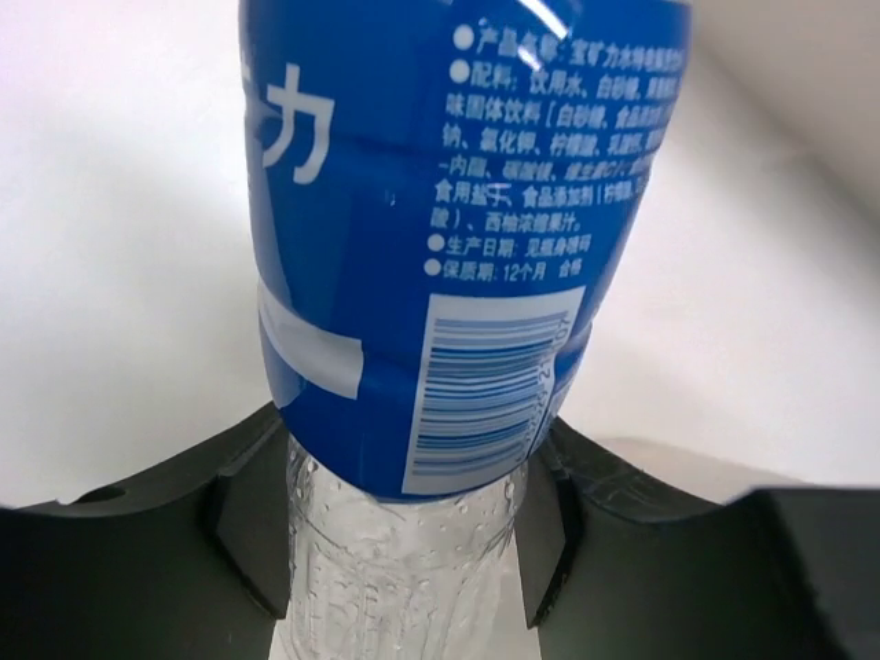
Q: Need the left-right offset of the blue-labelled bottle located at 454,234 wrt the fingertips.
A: right by 0.9 centimeters
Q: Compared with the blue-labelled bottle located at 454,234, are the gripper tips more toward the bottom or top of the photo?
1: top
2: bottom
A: 2
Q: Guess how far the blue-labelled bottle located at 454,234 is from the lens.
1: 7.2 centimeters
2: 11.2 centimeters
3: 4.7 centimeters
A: 1
